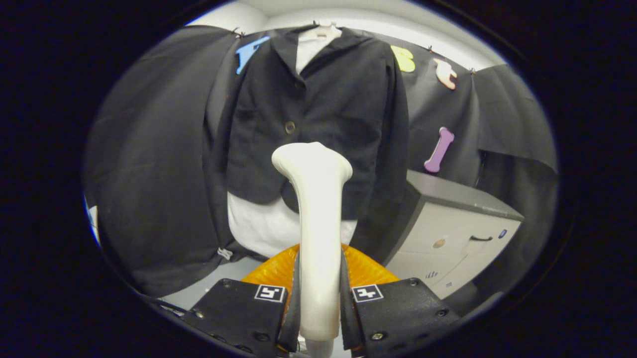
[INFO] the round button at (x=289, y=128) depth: 30.8 centimeters
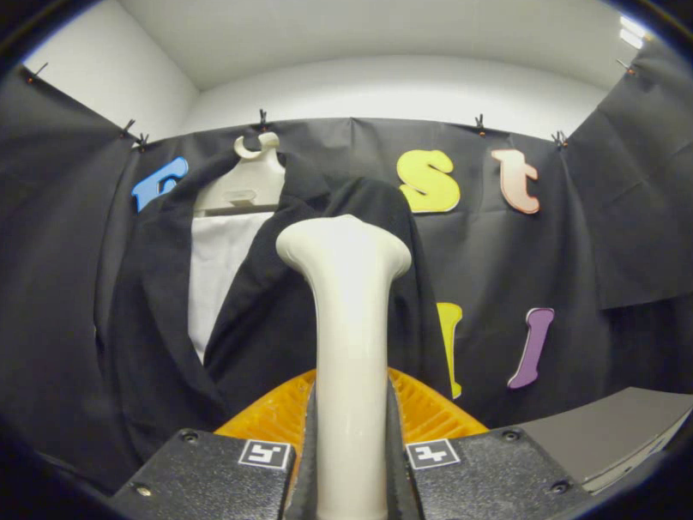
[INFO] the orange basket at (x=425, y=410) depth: 9.1 centimeters
